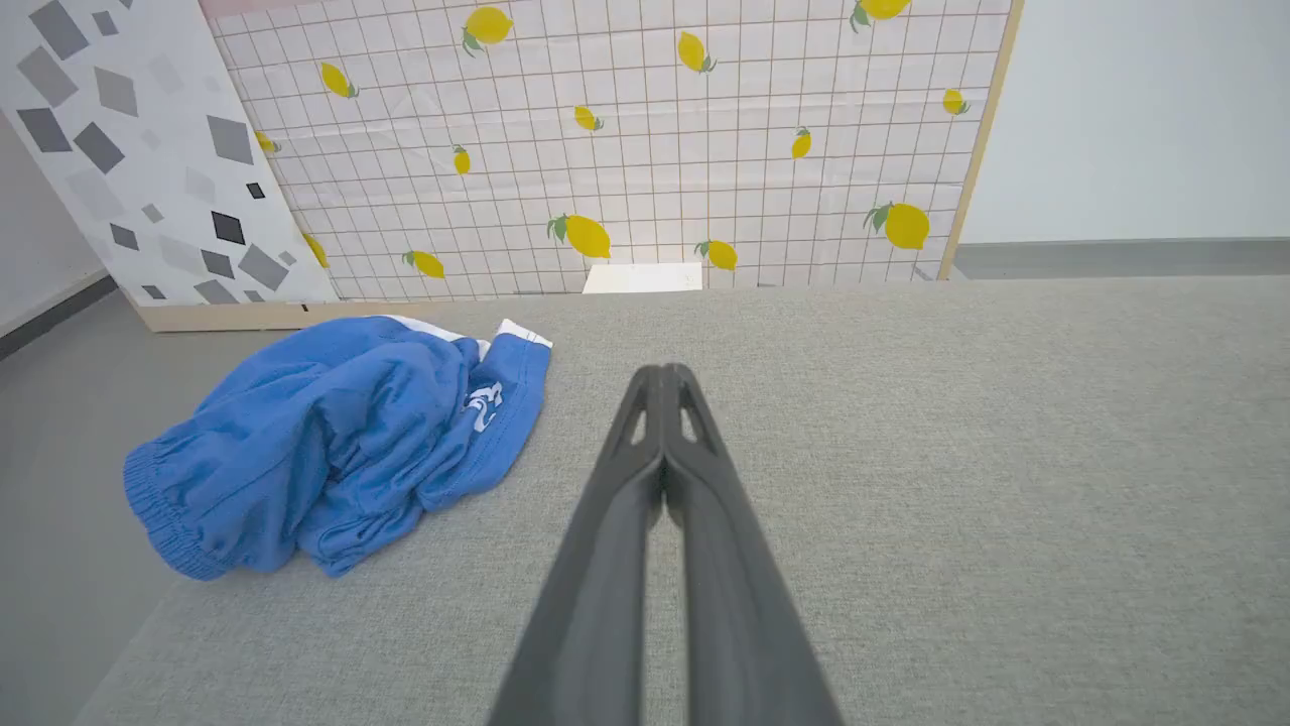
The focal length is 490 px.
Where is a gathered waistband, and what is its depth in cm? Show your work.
Pixel: (166, 509)
Endpoints: (129, 455), (207, 579)
Size in the image = √((207 - 129)² + (579 - 455)²) = 146 px
Real size ≈ 7.1 cm
Distance from the camera = focal length × real size / size in the image = 490 × 7.1 / 146 = 23.8 cm
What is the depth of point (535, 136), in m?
0.833
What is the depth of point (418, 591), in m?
0.235
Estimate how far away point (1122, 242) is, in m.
1.043
